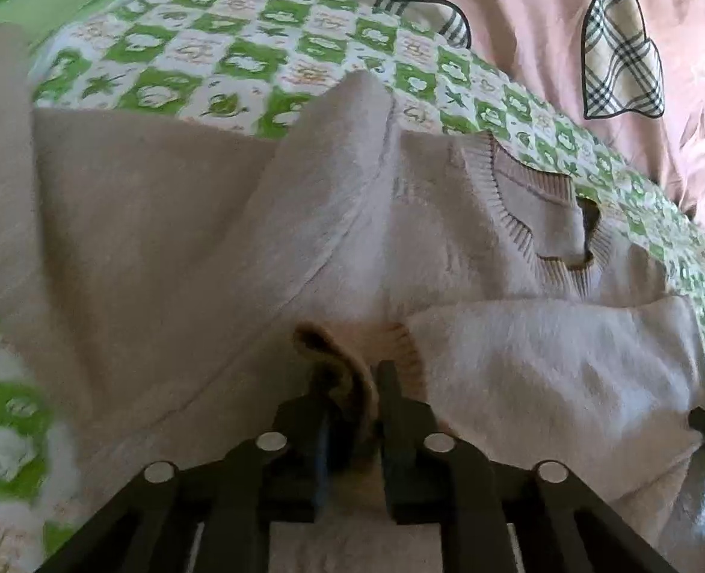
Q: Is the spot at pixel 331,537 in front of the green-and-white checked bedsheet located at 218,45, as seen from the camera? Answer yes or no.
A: yes
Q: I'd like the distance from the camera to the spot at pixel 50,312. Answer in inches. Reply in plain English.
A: The depth of the spot at pixel 50,312 is 4.1 in.
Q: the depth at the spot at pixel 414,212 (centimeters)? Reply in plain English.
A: The spot at pixel 414,212 has a depth from the camera of 20.0 cm.
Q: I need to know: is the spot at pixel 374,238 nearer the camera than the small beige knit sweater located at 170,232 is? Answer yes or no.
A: no
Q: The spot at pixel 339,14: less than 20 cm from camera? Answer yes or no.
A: no
